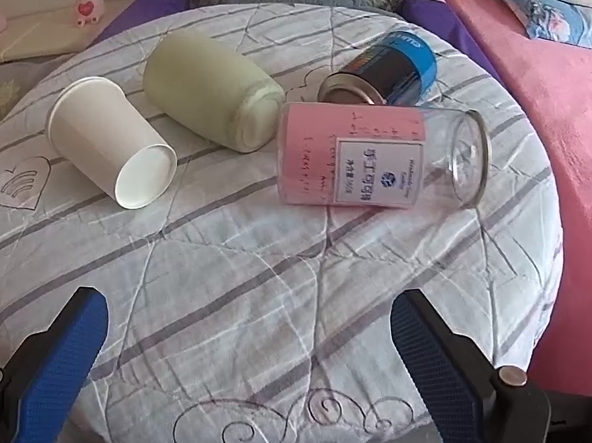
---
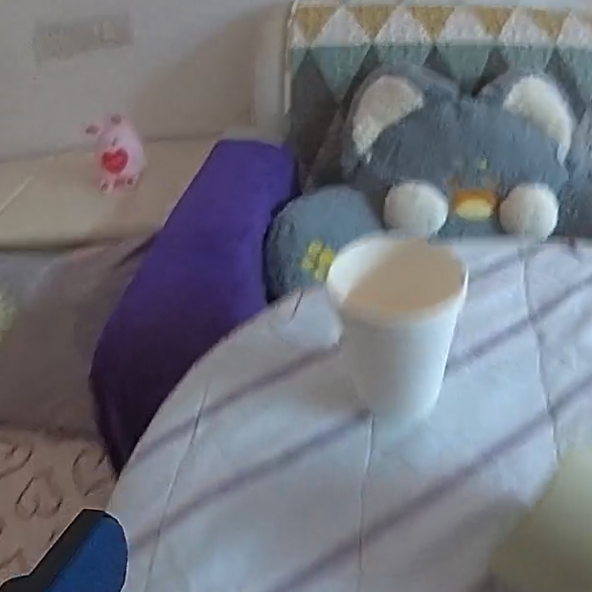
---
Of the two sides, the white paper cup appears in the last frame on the right.
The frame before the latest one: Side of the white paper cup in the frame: left.
